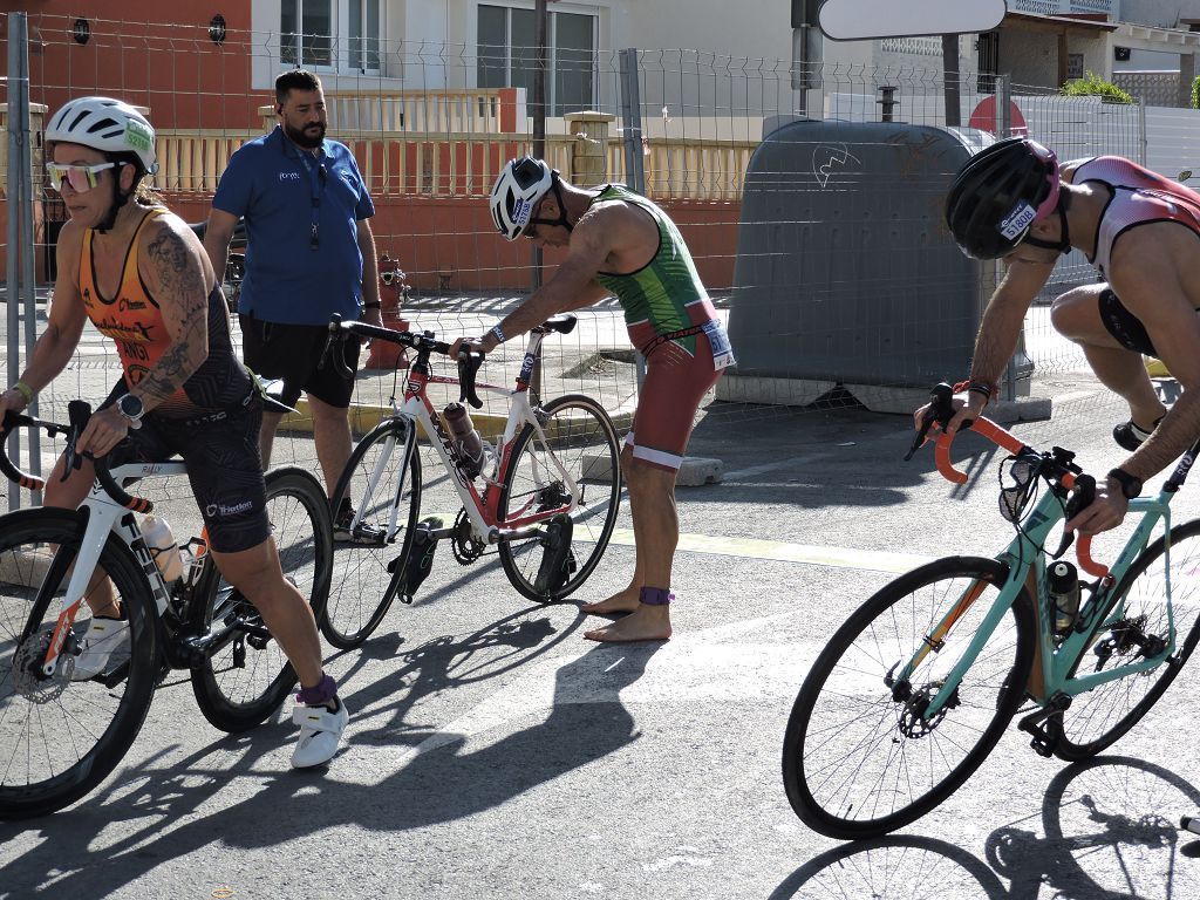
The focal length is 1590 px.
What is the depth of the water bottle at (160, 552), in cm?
449.6
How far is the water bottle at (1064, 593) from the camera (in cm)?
411.7
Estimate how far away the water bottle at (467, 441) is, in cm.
607.8
